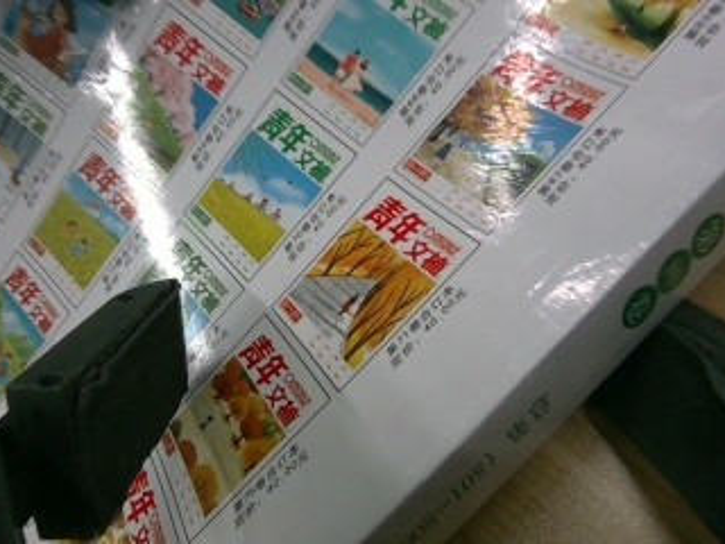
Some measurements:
Input: Estimate the camera's range to point (551, 490). No need to be exact.
Output: roughly 102 millimeters
Input: How far off is point (603, 513) from whoever took this picture? No need to be exact.
Output: roughly 97 millimeters
Input: Where along the depth axis is the glossy cover at pixel (318, 171), counting from the camera? No need to be exact.
Output: roughly 98 millimeters
Input: What's the camera depth reading for point (492, 69)? No need to be exact.
Output: roughly 85 millimeters
Input: Find the distance between point (91, 71) and the camera. No need to be exact.
Output: roughly 146 millimeters
Input: Determine whether point (628, 216) is located at a distance greater than 100 millimeters from the camera. Write 1 for yes and 0 for no.
Output: 0
Input: Point (311, 182): less than 40 millimeters from camera? Write 1 for yes and 0 for no.
Output: 0
Input: Let me know the depth of point (338, 406). No need to be exact.
Output: roughly 82 millimeters
